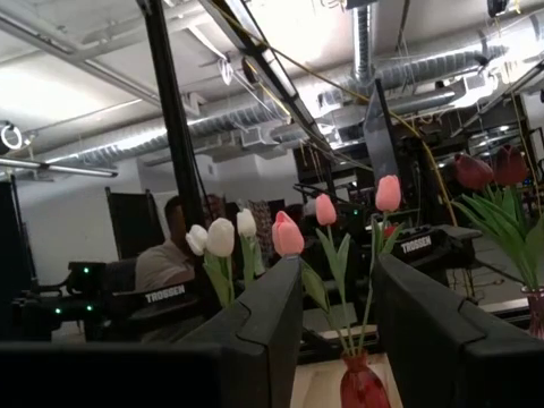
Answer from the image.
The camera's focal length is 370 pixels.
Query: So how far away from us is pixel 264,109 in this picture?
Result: 501.2 cm.
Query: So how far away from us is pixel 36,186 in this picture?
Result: 544.4 cm.
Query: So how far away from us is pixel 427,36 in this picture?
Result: 436.9 cm.
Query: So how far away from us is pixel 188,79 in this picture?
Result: 444.2 cm.
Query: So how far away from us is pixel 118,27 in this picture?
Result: 308.8 cm.
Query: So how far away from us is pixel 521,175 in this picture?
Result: 38.9 cm.
